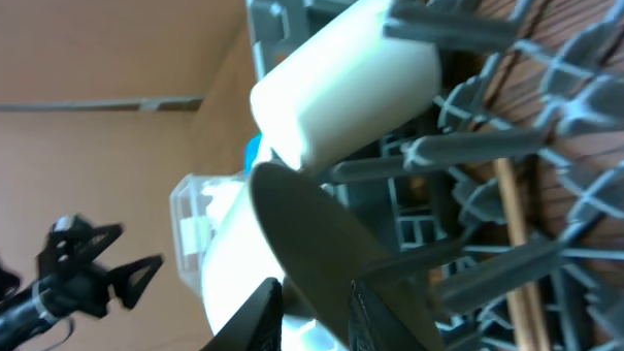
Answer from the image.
[request] Between the point at column 224, row 210 and the point at column 505, row 224, what's closest to the camera?
[reply] point at column 505, row 224
[request] Say the depth of the point at column 521, row 194. I need it in metres.
[reply] 0.177
[request] Which of the point at column 617, row 324 and the point at column 179, row 13 is at the front, depth-wise?
[reply] point at column 617, row 324
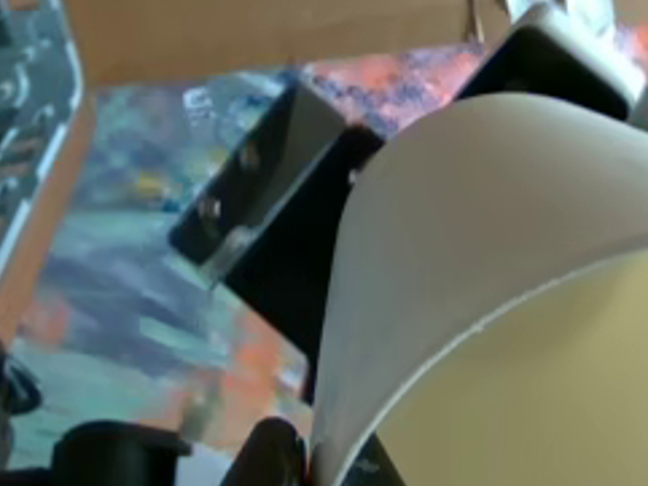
[request] Between the point at column 557, row 76 and the point at column 49, row 234, what's closest to the camera?
[reply] point at column 557, row 76
[request] Say the depth of the point at column 643, row 369. I need it in metres.
[reply] 0.145
[request] Which of the point at column 364, row 465 and the point at column 149, row 197 is at the front, depth-wise?
[reply] point at column 364, row 465
